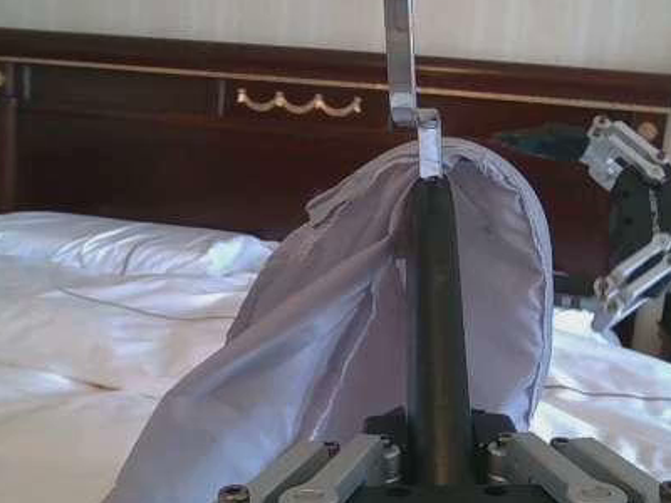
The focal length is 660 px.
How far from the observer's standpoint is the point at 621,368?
905 mm

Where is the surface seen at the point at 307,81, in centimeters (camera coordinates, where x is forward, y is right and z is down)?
(183.3, -7.2, -46.2)

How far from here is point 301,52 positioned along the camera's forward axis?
182.6cm

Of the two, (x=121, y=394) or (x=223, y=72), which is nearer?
(x=121, y=394)

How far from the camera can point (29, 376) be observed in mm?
856

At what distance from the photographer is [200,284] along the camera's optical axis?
3.838 ft

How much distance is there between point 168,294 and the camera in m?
1.10

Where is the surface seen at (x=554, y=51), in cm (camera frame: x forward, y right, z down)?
(170.8, 57.6, -52.7)

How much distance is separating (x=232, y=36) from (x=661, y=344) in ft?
4.66

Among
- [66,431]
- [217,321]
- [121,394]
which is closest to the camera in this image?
[66,431]

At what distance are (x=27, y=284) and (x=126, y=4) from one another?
115.0 cm

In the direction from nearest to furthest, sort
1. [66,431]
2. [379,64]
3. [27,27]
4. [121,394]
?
[66,431] < [121,394] < [379,64] < [27,27]

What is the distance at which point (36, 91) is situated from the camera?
206.3 centimetres

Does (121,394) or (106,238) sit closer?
(121,394)

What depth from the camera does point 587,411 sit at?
79.0cm

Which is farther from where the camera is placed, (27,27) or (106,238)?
(27,27)

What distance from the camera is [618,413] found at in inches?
30.64

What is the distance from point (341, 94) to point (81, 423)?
4.202 feet

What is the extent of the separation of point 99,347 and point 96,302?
157 millimetres

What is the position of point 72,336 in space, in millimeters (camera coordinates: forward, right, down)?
(916, -350, 115)

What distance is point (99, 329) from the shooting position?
0.93 metres

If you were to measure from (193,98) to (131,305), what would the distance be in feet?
3.38

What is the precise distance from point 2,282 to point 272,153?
34.84 inches
